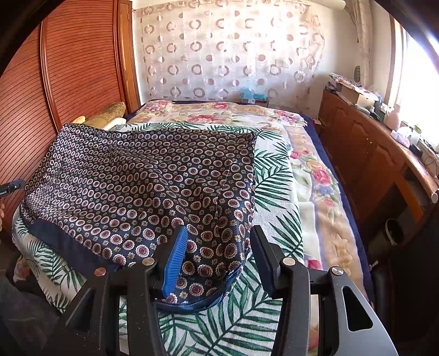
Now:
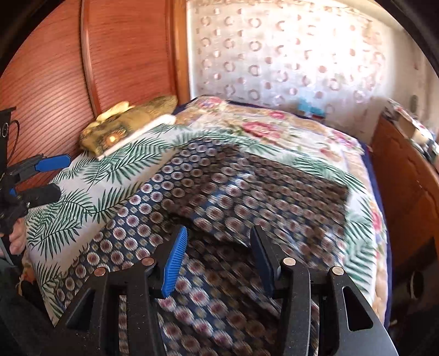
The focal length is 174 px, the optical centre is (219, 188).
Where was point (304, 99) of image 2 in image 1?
[246, 88]
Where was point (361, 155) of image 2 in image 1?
[304, 126]
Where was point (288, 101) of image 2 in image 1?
[232, 93]
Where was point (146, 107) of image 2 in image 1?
[101, 114]
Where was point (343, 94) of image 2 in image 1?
[284, 77]
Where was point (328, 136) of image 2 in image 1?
[270, 116]
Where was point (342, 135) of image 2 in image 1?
[284, 112]
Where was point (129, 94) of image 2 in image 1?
[84, 109]
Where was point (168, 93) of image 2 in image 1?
[118, 101]
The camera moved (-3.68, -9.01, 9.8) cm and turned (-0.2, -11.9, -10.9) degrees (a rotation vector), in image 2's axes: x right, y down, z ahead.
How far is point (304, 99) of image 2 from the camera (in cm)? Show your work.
Match in image 1: (246, 88)
Lens distortion: too large to triangulate
Depth: about 158.0 cm
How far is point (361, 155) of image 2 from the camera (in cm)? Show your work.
Match in image 1: (304, 126)
Lens distortion: too large to triangulate
Depth: about 90.3 cm
